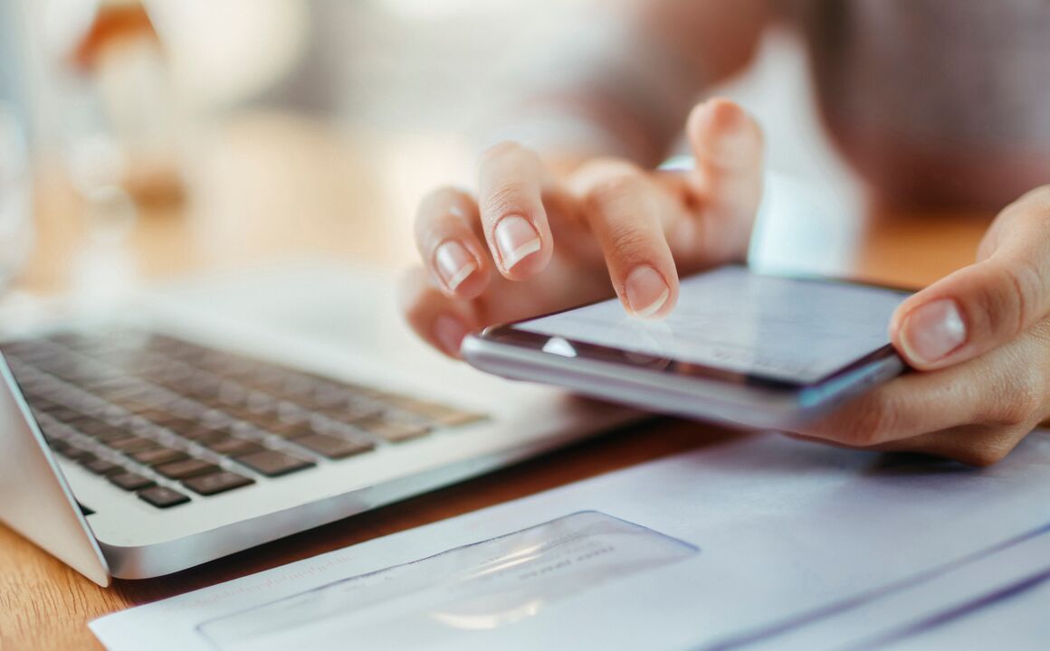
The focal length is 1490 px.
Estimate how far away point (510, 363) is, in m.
0.302
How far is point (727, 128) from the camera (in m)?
0.400
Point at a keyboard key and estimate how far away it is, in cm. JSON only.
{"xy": [333, 446], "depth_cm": 34.3}
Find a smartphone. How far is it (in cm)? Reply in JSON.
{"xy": [711, 347], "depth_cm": 29.7}
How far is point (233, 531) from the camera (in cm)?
30.3
